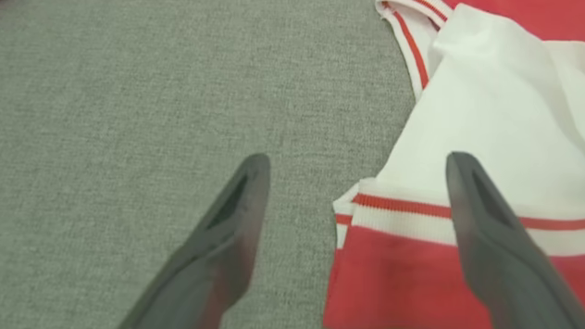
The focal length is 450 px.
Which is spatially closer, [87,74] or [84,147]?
[84,147]

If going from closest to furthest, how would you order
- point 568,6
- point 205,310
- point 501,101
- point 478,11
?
point 205,310
point 501,101
point 478,11
point 568,6

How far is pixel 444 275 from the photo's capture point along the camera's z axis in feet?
0.467

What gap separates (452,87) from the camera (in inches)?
7.10

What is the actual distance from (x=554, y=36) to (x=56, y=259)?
0.244 meters

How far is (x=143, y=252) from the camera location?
16.2cm

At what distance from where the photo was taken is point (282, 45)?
22.3 cm

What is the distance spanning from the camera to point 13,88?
209mm

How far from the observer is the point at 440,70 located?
0.187 metres

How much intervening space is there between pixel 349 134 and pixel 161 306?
12.9 cm

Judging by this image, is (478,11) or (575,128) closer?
(575,128)

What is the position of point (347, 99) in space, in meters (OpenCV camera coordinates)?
(0.026, -0.030, 0.200)

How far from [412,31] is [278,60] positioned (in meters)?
0.072

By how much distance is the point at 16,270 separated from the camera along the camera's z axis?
16.0 cm

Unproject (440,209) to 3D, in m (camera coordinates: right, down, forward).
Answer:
(0.051, 0.016, 0.147)

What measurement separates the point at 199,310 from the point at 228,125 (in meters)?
0.126

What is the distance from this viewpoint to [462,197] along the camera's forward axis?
0.092m

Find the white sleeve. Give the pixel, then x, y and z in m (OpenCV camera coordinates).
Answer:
(528, 118), at (0.096, -0.019, 0.169)
